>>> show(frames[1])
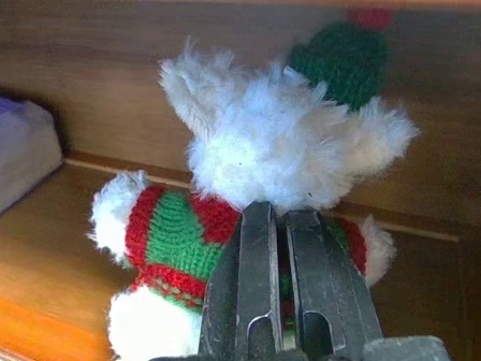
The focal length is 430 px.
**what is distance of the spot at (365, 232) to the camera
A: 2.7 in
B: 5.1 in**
B

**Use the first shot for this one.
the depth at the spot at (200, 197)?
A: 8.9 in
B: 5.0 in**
B

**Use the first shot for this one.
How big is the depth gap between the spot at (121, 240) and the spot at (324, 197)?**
0.9 in

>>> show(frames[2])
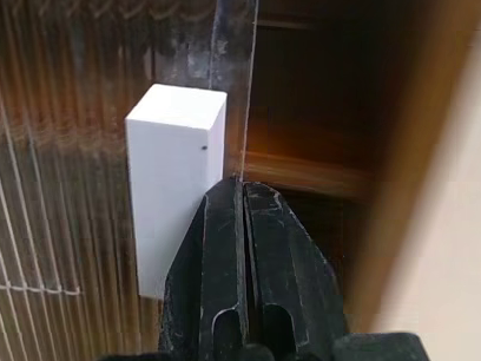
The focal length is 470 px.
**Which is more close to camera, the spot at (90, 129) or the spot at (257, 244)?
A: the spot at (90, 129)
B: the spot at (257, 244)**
B

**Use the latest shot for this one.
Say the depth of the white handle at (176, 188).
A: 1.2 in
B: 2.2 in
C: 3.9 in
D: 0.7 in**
C

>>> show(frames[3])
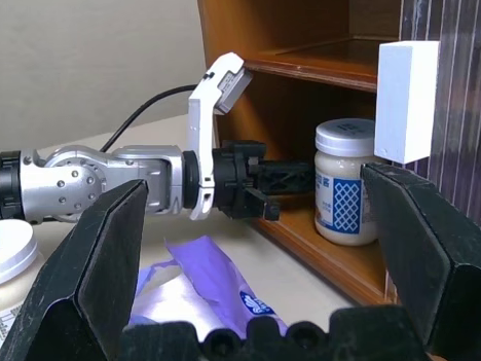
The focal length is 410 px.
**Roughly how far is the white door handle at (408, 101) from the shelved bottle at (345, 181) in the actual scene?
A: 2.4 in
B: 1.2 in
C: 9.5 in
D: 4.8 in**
D

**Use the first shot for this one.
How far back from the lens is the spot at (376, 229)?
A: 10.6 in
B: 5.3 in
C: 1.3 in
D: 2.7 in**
B

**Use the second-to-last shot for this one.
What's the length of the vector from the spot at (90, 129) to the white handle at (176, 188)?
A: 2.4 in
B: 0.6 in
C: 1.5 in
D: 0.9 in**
C

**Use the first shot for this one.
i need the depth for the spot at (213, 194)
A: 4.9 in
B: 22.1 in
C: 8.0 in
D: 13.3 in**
A

